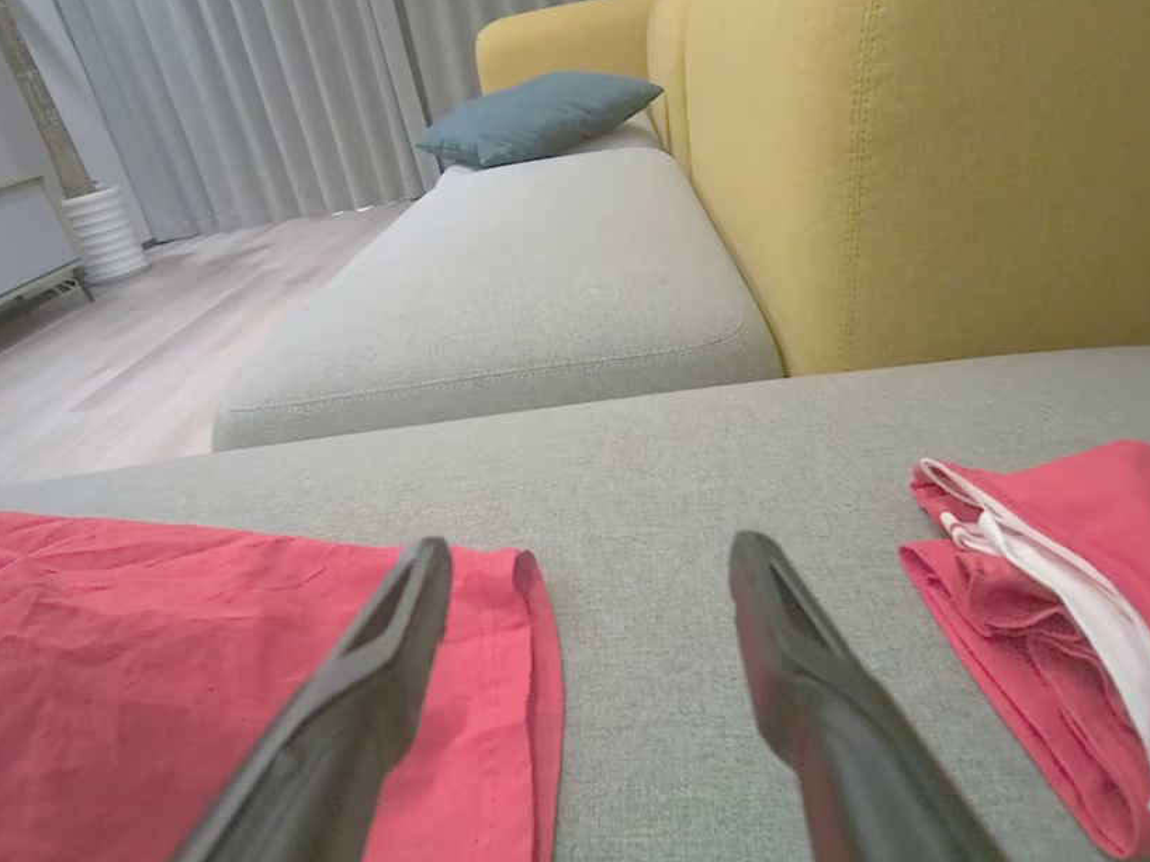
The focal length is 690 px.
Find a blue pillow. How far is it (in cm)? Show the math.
Pixel: (519, 124)
Edges: (433, 154), (644, 81)
Size in pixels = √((644 - 433)² + (154 - 81)²) = 223 px
Physical size ≈ 54.9 cm
Depth = focal length × physical size / size in pixels = 690 × 54.9 / 223 = 169.9 cm
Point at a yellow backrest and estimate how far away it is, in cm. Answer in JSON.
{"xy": [969, 110], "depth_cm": 44.2}
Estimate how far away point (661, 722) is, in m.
0.23
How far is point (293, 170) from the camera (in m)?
3.60
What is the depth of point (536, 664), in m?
0.25
